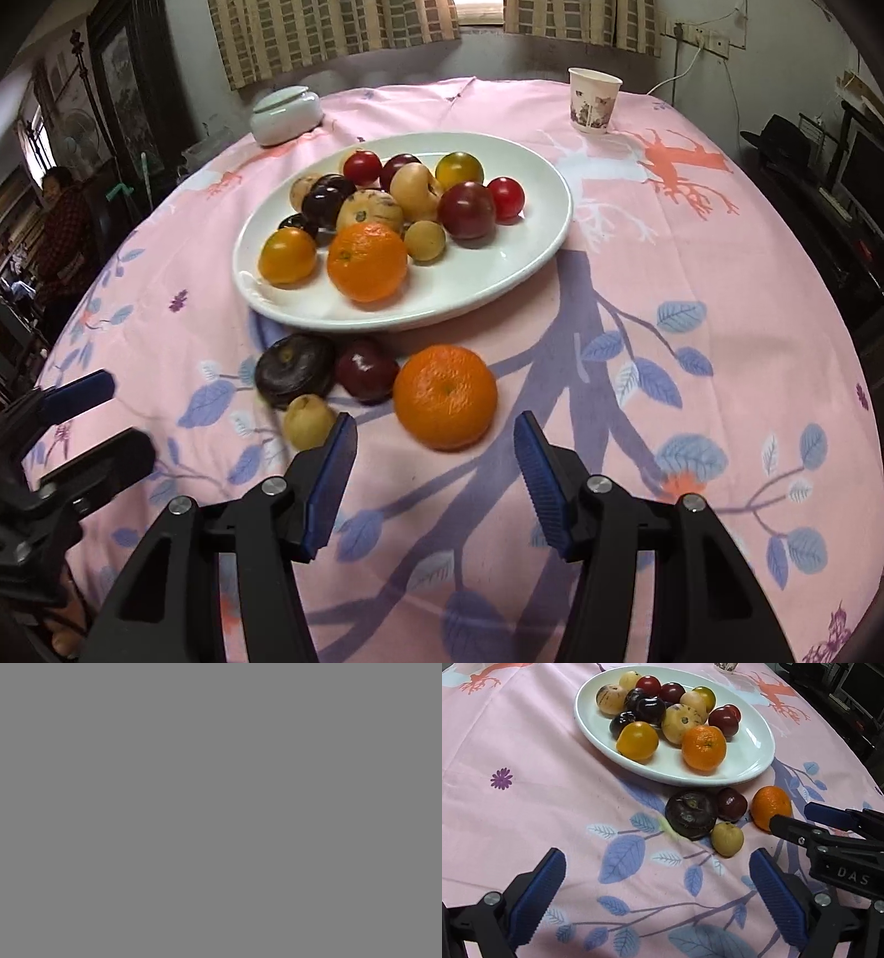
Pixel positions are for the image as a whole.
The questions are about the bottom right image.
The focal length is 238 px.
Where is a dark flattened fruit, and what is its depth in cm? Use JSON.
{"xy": [691, 814], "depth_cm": 19.1}
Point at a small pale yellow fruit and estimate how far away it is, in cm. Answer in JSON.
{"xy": [727, 839], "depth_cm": 17.9}
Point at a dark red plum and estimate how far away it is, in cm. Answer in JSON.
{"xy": [731, 804], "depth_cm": 21.0}
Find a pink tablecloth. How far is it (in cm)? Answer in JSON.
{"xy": [510, 738], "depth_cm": 23.6}
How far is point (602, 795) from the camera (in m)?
0.210
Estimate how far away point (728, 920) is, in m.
0.149
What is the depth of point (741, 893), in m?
0.165
